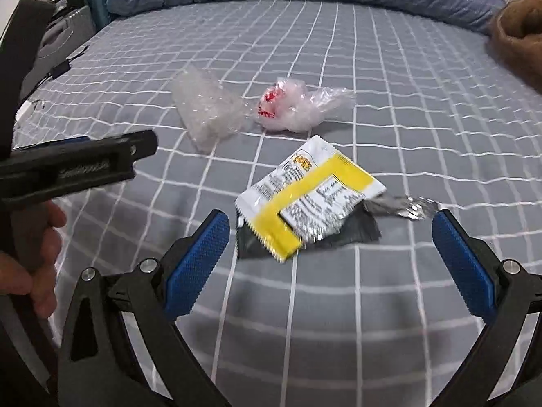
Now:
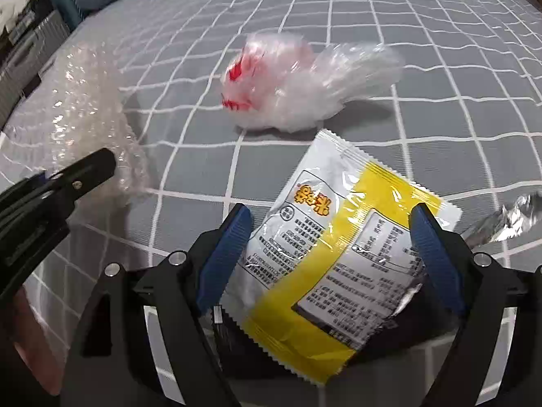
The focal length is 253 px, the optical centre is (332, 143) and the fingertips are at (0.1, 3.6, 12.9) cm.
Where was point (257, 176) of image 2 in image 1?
[273, 153]
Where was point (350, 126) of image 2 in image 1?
[326, 132]
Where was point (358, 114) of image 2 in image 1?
[332, 127]
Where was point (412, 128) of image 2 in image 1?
[360, 138]
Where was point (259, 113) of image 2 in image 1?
[279, 120]
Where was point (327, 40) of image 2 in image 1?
[319, 85]
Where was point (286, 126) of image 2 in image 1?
[294, 128]
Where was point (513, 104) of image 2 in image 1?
[433, 131]
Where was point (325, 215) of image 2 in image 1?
[306, 170]
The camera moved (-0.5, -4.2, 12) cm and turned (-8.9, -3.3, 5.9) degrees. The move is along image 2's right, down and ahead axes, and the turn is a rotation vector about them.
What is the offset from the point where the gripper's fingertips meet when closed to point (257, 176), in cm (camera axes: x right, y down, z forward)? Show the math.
In image 1: (273, 153)
Lens distortion: small
With the camera's turn undone = (273, 153) rotated by (8.9, 3.3, -5.9) degrees = (287, 119)
Parallax in y = 119 - 176 = -57 px
Pixels from centre = 119 - 143 = -24 px
Depth = (focal length · move down - pixels from centre · move ahead) / parallax = (253 · (-4.2) - (-24) · 12) / (-57) = (-1062.6 - (-288)) / (-57) = -774.6 / (-57) = 13.6 cm
Right of the camera ≈ -4.2 cm
Down from the camera ≈ 1.8 cm
From the fingertips = (right, down, depth) - fingertips = (-4.2, 1.8, 13.6) - (0.1, 3.6, 12.9) = (-4.3, -1.8, 0.7) cm
Is that point where the fingertips would close? maybe
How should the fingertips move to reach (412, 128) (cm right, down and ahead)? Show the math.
In image 1: (360, 138)
Lens distortion: too large to triangulate
Estimated depth ≈ 15.2 cm
Right of the camera ≈ 5.0 cm
Down from the camera ≈ -1.0 cm
From the fingertips = (right, down, depth) - fingertips = (5.0, -1.0, 15.2) - (0.1, 3.6, 12.9) = (4.9, -4.6, 2.3) cm
Is that point where the fingertips would close? no
